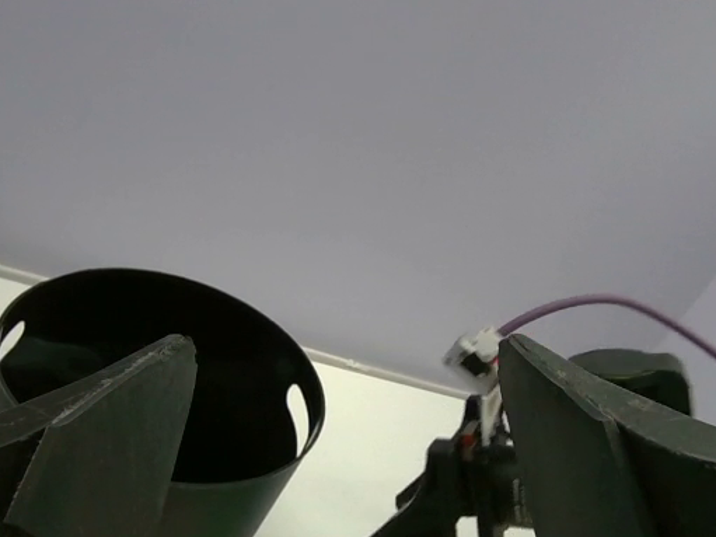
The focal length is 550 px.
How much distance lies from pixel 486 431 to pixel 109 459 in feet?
1.02

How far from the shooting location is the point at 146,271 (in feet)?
1.30

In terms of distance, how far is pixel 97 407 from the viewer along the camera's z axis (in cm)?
9.6

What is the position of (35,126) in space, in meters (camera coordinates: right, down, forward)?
(-0.388, -0.170, 0.666)

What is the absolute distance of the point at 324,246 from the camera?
0.81 metres

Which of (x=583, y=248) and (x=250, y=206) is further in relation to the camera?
(x=583, y=248)

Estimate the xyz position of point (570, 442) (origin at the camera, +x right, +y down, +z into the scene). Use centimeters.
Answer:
(3.9, 3.2, 9.9)

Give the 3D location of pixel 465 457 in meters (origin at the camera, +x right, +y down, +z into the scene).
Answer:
(0.070, 0.122, 0.349)

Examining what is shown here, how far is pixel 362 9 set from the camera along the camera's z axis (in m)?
0.66

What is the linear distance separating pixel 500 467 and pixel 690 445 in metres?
0.30

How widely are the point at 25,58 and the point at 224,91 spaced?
0.22 m

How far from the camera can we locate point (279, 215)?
77.8cm

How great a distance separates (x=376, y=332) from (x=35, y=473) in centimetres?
84.1

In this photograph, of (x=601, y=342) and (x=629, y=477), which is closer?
(x=629, y=477)

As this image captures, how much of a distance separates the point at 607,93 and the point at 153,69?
0.61 meters

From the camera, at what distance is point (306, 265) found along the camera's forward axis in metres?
0.83

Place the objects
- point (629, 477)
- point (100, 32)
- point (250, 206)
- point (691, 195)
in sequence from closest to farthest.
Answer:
point (629, 477), point (100, 32), point (250, 206), point (691, 195)

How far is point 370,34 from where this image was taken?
0.68 m

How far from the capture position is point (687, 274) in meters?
0.97

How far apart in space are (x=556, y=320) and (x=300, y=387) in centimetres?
70.3

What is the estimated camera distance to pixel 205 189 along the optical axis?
29.21 inches

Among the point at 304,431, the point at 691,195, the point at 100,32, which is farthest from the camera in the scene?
the point at 691,195

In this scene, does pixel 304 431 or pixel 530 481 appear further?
pixel 304 431
